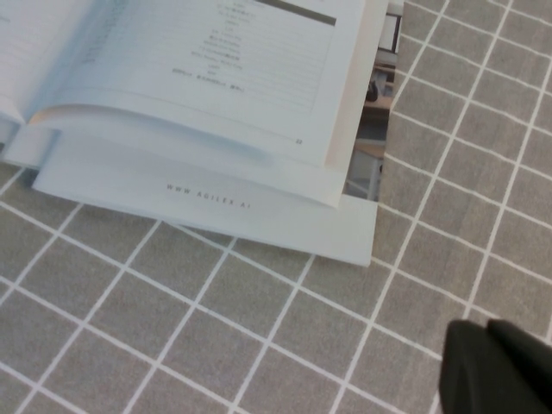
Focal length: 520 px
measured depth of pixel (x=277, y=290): 31.8 cm
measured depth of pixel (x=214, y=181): 33.3 cm
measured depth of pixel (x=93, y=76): 32.1 cm
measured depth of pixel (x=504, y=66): 41.8 cm
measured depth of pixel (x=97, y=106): 31.0 cm
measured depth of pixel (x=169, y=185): 33.2 cm
